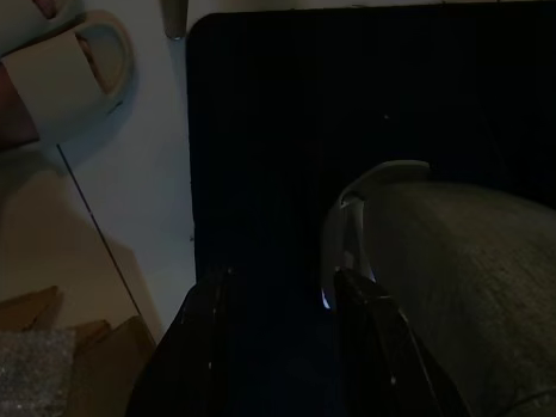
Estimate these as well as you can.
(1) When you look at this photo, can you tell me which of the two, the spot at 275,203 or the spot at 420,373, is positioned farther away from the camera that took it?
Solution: the spot at 275,203
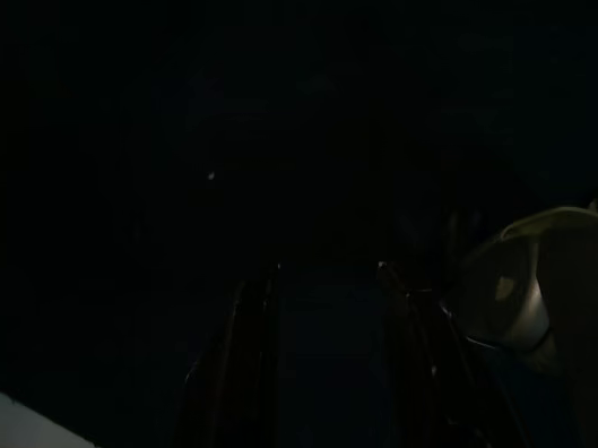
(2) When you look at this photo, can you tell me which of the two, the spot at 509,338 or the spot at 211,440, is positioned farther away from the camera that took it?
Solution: the spot at 509,338
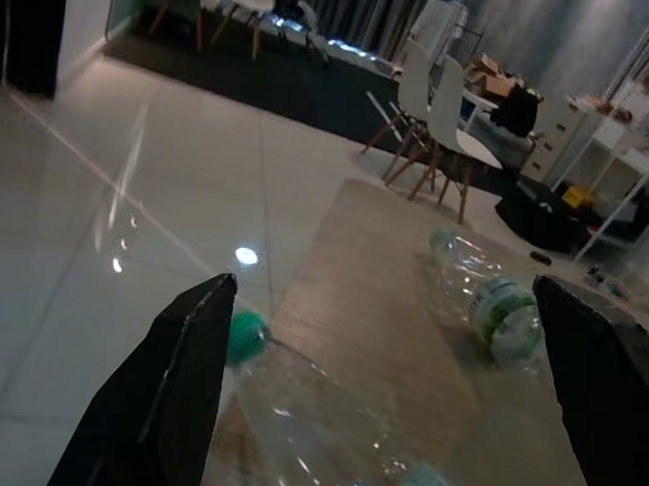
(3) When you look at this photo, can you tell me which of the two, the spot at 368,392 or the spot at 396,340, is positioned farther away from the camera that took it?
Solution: the spot at 396,340
